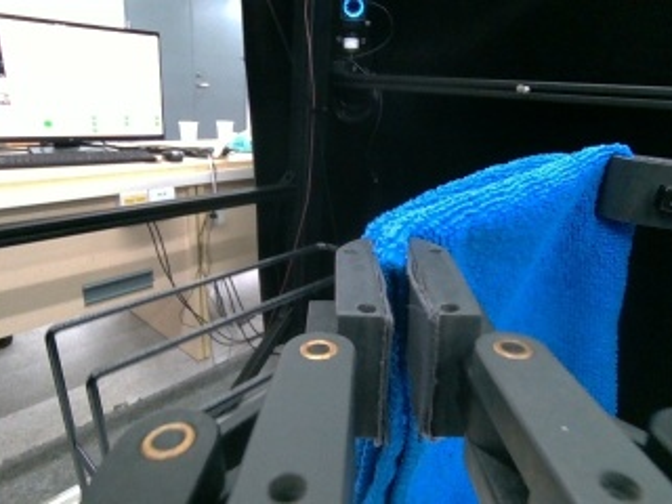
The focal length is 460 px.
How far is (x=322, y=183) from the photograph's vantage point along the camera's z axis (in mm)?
1411

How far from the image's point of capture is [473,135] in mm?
1167

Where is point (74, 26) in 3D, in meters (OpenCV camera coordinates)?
(-0.805, -0.696, 1.406)

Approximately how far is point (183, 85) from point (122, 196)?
3.71 m

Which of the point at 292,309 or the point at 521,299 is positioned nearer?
the point at 521,299

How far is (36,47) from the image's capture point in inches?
53.75

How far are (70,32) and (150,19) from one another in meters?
3.26

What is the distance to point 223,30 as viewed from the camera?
472.3 centimetres

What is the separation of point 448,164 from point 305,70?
0.47 meters

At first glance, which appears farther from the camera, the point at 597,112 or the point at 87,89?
the point at 87,89

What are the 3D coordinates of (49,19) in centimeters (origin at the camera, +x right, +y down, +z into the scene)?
(-86.0, -69.7, 137.1)

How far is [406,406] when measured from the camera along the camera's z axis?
9.4 centimetres

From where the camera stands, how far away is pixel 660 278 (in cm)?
93.5

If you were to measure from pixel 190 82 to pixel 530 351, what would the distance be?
16.741 ft

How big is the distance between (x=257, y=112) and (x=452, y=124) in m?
0.54

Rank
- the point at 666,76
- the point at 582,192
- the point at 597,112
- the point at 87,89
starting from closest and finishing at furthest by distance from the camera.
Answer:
1. the point at 582,192
2. the point at 666,76
3. the point at 597,112
4. the point at 87,89

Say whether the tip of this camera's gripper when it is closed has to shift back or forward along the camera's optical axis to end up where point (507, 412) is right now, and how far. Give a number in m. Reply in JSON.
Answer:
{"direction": "back", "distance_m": 0.052}

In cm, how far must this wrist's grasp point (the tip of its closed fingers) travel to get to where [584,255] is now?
11.8

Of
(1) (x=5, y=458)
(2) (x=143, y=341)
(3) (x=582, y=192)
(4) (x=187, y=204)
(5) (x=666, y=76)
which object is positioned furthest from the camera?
(2) (x=143, y=341)

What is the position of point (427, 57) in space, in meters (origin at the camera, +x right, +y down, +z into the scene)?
(0.242, -0.514, 1.200)

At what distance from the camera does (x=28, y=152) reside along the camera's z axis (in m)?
1.40

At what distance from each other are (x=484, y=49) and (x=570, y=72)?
0.710 feet

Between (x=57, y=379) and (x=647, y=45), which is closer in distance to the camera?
(x=57, y=379)

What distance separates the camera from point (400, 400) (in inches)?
3.67

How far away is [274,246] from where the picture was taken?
57.18 inches

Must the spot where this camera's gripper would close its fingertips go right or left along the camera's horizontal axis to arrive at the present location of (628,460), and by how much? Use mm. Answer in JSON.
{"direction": "right", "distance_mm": 20}

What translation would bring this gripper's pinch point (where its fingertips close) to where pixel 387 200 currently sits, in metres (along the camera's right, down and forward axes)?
(0.150, -0.168, 1.311)
